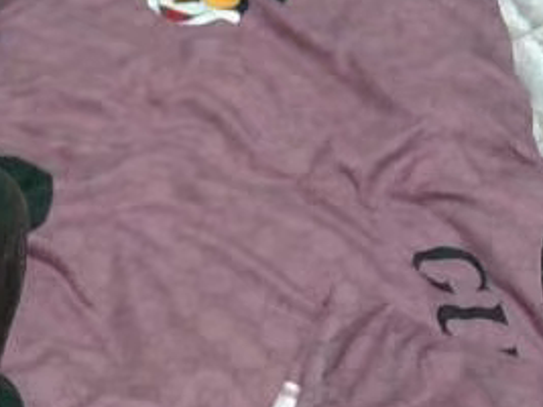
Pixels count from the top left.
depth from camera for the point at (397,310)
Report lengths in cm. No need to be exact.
45 centimeters or so.
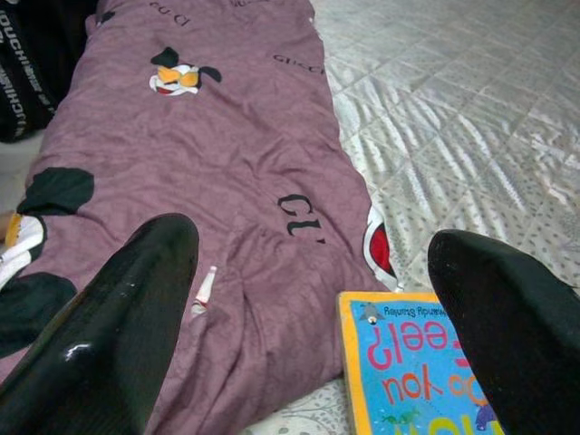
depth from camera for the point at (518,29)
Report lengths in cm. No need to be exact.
98 centimeters or so.
